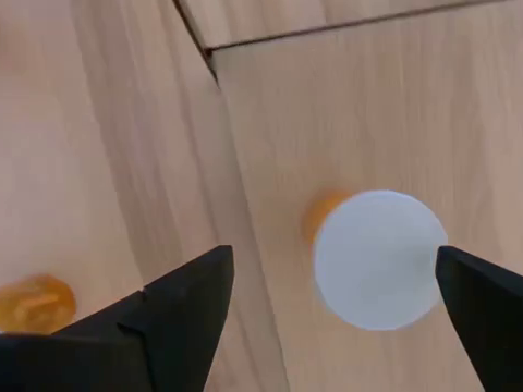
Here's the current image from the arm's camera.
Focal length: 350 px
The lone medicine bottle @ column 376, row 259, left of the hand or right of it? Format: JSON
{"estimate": "right"}
